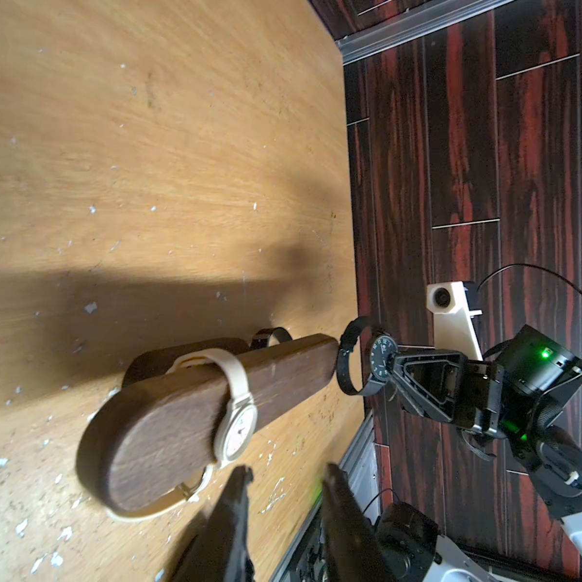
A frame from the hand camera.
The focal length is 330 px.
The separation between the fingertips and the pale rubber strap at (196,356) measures 4.2 inches.
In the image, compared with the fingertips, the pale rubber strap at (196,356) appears higher.
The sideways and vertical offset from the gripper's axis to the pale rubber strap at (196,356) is 1.9 inches left and 1.0 inches down.
